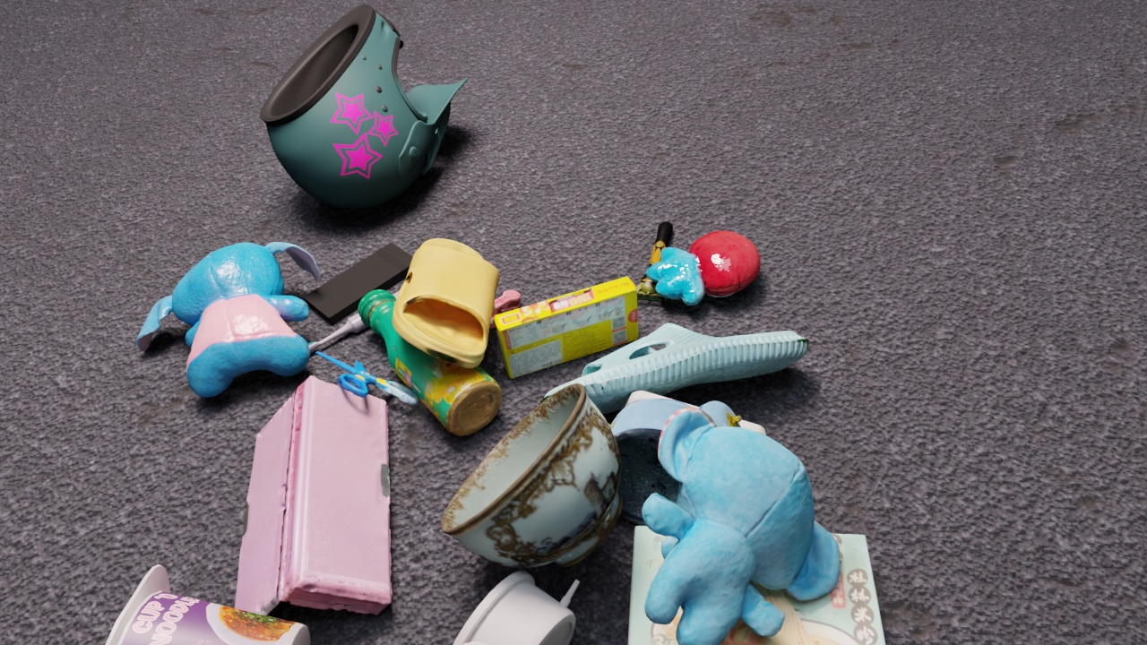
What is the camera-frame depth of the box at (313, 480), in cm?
76.9
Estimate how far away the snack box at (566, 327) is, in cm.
87.8
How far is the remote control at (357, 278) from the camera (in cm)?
100.4
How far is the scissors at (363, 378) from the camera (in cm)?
86.1
